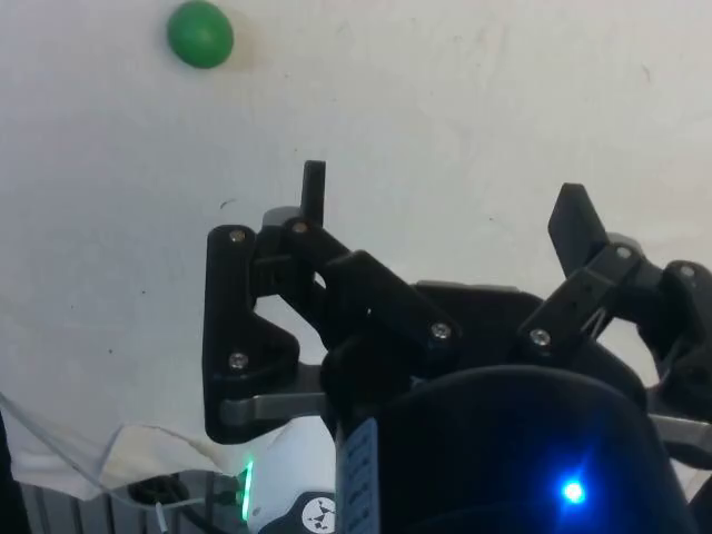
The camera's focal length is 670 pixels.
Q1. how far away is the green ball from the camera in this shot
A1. 449 millimeters

